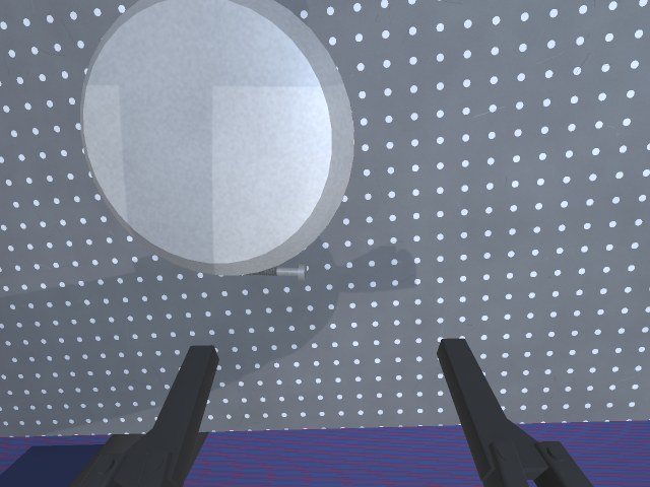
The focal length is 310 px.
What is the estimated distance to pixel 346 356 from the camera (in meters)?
0.22

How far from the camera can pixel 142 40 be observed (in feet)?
0.17

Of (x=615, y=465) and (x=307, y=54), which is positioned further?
(x=615, y=465)

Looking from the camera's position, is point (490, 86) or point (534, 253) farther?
point (534, 253)

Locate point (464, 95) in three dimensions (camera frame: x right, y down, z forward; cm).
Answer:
(7.8, -8.2, 17.1)

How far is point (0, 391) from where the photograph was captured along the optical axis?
0.792 feet

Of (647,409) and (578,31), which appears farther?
(647,409)

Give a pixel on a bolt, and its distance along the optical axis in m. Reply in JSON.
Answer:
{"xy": [285, 272], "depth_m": 0.194}

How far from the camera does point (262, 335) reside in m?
0.22

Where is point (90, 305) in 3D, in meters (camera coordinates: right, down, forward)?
(-0.166, 0.044, 0.218)

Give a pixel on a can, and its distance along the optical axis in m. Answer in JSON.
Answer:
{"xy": [217, 132], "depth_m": 0.054}

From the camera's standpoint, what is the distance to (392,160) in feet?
0.60

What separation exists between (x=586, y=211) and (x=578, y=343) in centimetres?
8.9

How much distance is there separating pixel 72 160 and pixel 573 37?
296 mm

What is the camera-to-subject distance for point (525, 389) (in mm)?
214

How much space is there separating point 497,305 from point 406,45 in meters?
0.17

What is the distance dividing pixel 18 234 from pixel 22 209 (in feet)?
0.06

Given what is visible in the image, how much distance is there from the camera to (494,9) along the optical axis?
0.16 metres

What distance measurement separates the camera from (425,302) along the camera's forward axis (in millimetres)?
202
